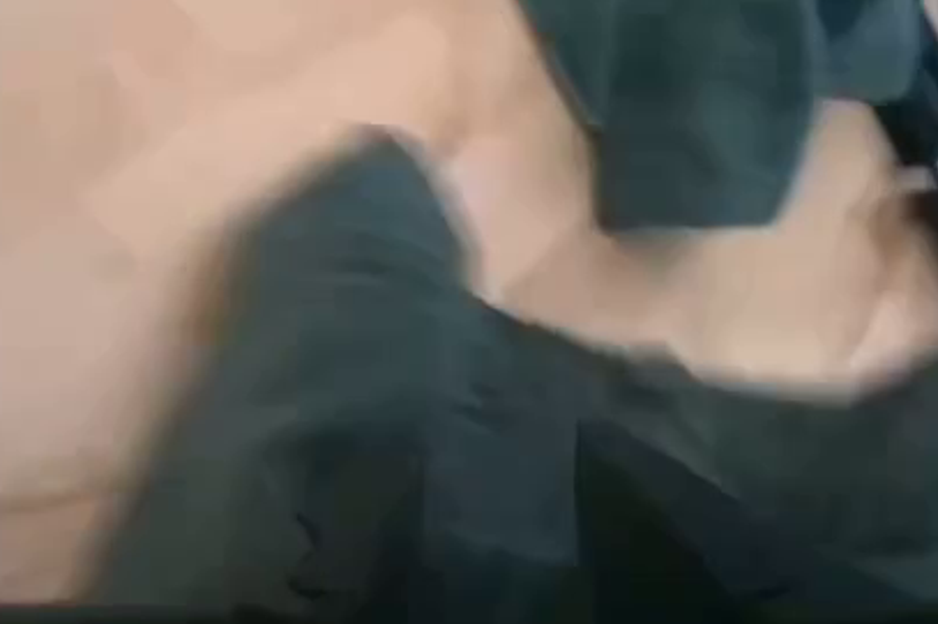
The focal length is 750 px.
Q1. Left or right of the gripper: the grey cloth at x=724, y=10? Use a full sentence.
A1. With the gripper as reference, the grey cloth at x=724, y=10 sits to the right.

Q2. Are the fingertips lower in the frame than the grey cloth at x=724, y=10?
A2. Yes.

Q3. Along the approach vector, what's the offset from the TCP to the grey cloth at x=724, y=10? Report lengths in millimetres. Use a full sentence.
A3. The remaining forward travel before the fingers are even with the grey cloth at x=724, y=10 is 169 mm.

